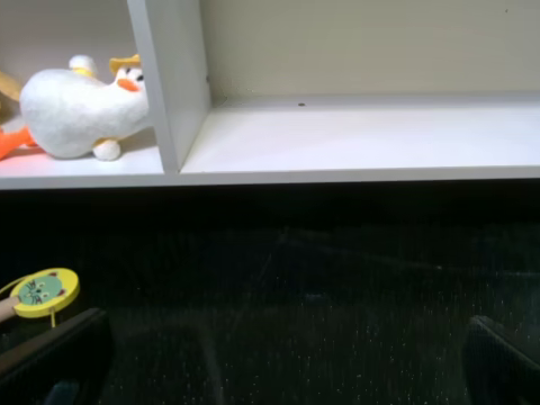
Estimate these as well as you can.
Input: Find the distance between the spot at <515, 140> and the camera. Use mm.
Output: approximately 341mm
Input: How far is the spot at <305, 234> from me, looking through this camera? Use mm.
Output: approximately 369mm
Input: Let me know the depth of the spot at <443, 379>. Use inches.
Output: approximately 9.3in
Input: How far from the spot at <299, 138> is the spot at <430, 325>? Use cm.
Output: approximately 20.1cm
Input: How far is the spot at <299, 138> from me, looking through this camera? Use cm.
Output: approximately 36.0cm
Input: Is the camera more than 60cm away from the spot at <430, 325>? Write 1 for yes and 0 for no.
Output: 0
